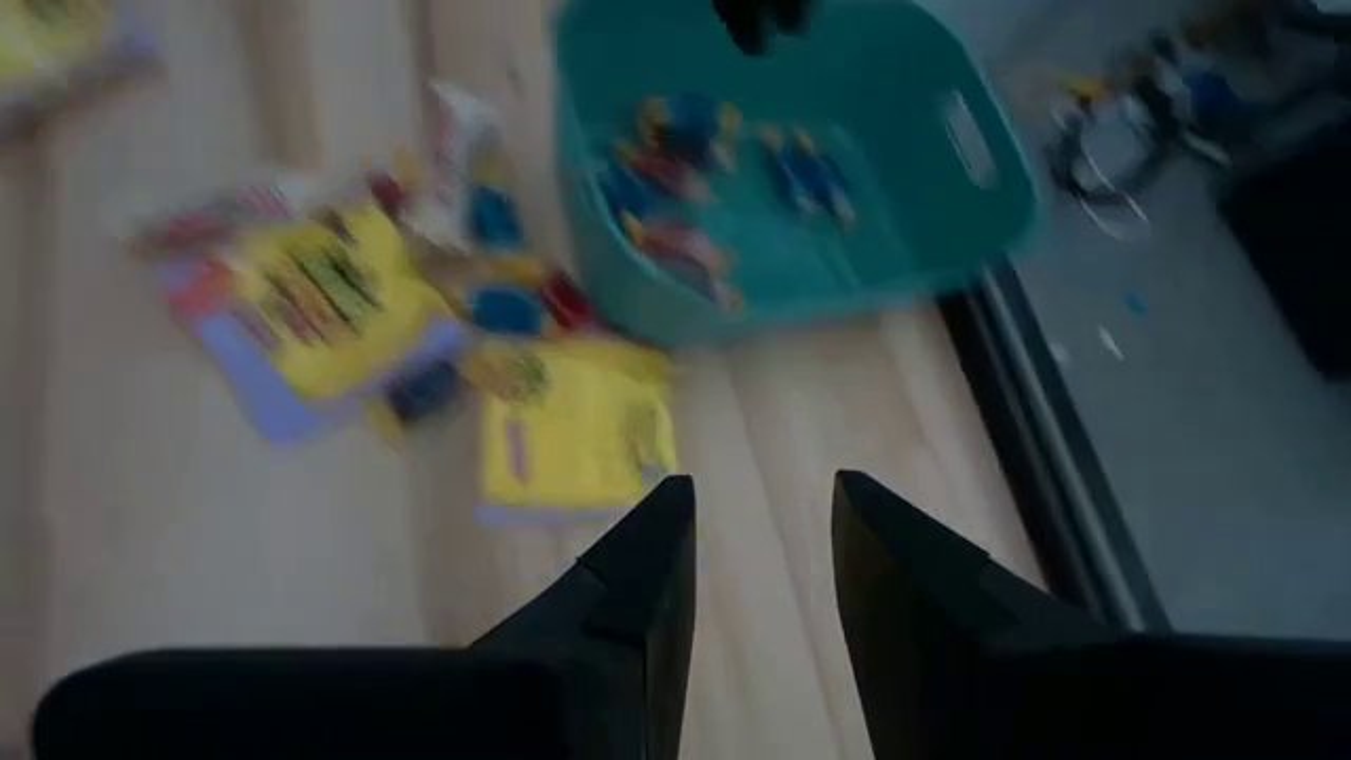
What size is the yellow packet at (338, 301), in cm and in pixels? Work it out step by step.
Actual size ≈ 6.4 cm
Edge pixels: (292, 227), (381, 370)
Apparent size = √((381 - 292)² + (370 - 227)²) = 168 px
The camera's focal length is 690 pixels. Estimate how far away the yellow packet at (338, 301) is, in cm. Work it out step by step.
Depth = focal length · actual size / apparent size = 690 · 6.4 / 168 = 26.3 cm
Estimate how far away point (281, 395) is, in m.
0.25
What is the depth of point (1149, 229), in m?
1.82
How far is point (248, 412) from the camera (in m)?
0.25
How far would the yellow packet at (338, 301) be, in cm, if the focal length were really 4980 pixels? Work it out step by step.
Depth = focal length · actual size / apparent size = 4980 · 6.4 / 168 = 189.7 cm
